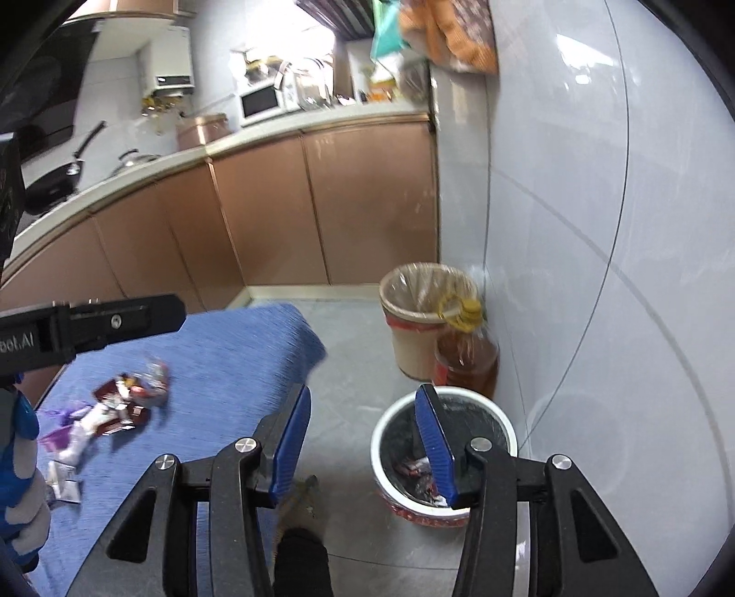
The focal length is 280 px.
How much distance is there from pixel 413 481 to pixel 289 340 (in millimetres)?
402

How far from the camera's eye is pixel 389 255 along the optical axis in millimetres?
1055

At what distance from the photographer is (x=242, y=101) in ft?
3.717

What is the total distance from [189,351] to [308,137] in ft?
2.681

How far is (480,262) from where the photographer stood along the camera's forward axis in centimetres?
80.4

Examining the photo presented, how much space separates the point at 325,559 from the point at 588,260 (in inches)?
26.08

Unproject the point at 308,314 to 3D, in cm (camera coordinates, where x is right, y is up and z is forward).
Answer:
(-23.3, 2.3, 119.1)

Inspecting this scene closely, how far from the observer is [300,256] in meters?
1.135

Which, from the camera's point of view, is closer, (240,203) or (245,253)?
(240,203)

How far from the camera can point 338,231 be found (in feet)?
3.371

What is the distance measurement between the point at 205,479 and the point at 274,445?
0.024 metres

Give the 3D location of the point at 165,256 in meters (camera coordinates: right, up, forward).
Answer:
(-0.695, 0.223, 0.793)

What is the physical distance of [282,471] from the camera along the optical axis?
71 mm

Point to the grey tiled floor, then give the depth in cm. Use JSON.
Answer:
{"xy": [348, 367], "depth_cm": 92.8}

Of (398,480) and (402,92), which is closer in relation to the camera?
(398,480)

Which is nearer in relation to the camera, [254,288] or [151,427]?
[151,427]

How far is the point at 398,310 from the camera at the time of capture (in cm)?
68.9

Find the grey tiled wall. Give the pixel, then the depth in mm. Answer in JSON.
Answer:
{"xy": [597, 229], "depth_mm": 189}

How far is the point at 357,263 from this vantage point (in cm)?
110.3
